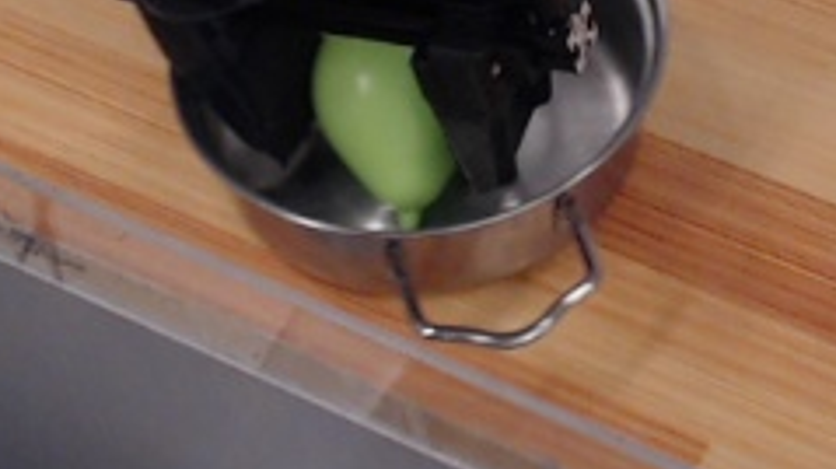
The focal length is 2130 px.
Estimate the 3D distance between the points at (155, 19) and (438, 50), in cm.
6.1
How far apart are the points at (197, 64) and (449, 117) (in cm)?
5.4
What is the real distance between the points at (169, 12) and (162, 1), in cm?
0.2
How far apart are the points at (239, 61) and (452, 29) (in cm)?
6.0
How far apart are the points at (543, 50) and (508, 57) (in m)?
0.008
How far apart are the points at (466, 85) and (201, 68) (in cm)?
6.2
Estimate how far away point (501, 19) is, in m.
0.386
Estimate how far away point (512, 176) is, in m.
0.416
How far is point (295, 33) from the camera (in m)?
0.442
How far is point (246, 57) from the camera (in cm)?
42.5
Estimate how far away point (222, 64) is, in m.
0.417
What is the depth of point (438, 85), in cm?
39.1
